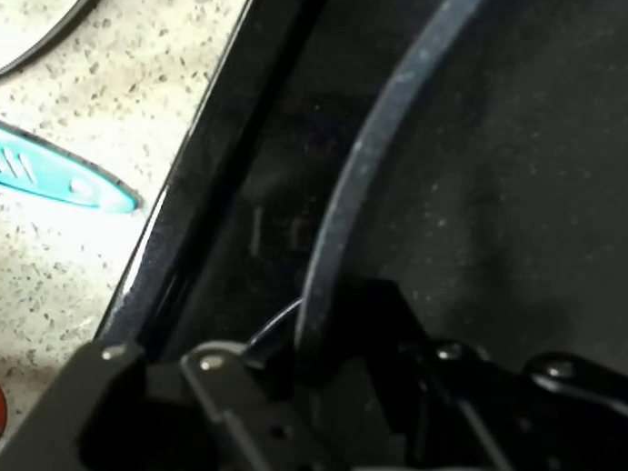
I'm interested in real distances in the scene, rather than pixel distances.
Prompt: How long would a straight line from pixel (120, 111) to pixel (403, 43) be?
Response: approximately 12.5 cm

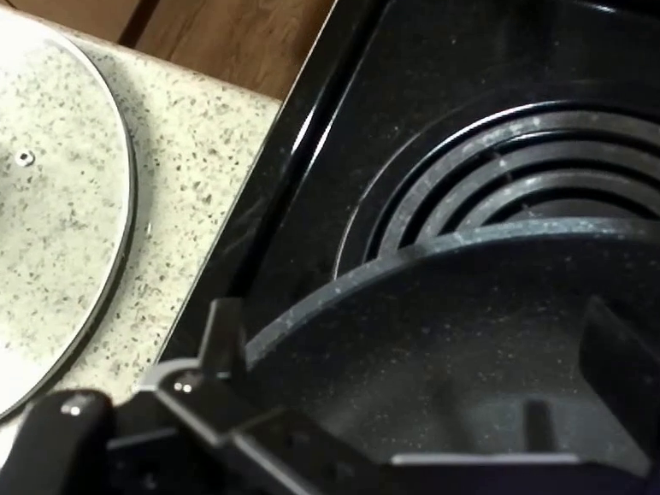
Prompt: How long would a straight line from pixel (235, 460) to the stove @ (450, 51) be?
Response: approximately 23.0 cm

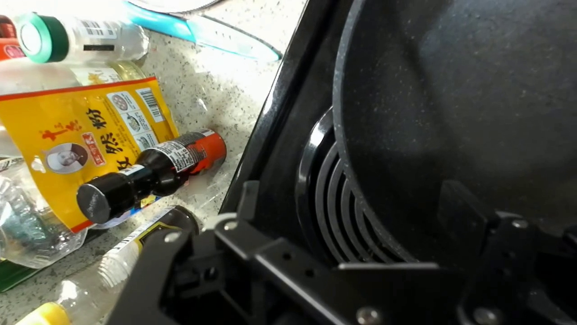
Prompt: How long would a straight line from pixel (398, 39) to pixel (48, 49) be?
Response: approximately 28.0 cm

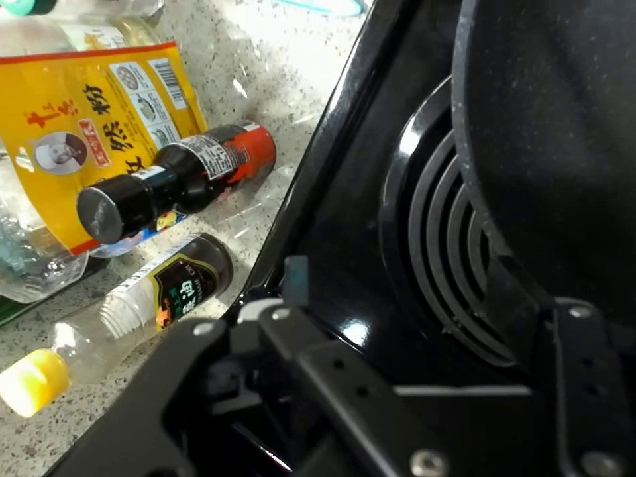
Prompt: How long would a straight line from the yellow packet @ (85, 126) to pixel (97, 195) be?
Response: approximately 7.4 cm

